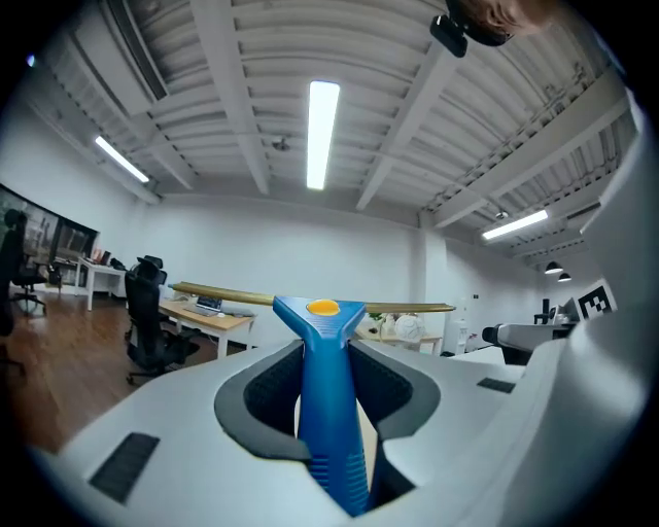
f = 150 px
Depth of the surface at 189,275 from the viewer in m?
It's roughly 2.34 meters from the lens.
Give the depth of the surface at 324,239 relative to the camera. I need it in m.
Its depth is about 2.73 meters.
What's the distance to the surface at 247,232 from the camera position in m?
2.57 meters or so.
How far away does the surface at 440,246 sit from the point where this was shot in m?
The depth is 2.84 meters.
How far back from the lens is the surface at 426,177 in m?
Looks like 2.09 meters.
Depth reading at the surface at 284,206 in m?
It's 2.71 meters away.
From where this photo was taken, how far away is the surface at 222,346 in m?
It's 1.10 meters away.
